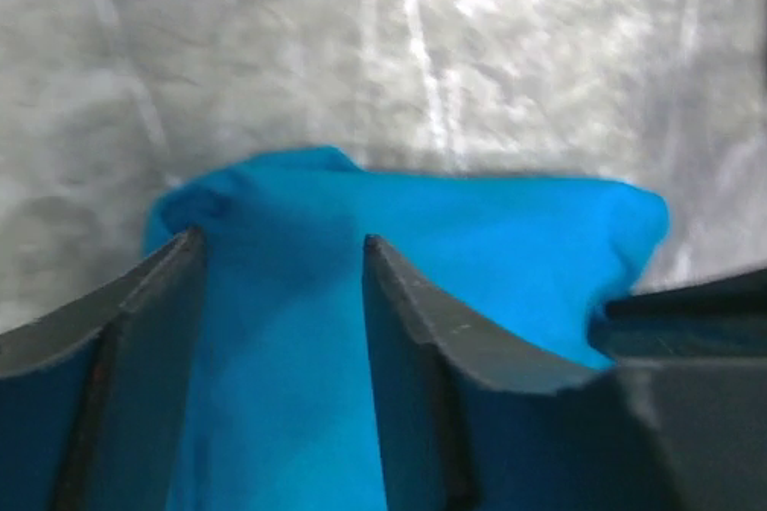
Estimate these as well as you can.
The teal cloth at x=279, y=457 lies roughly 6.9 centimeters from the fingertips.
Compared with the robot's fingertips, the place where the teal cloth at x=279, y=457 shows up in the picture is lower.
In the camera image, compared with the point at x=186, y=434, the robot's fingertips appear higher.
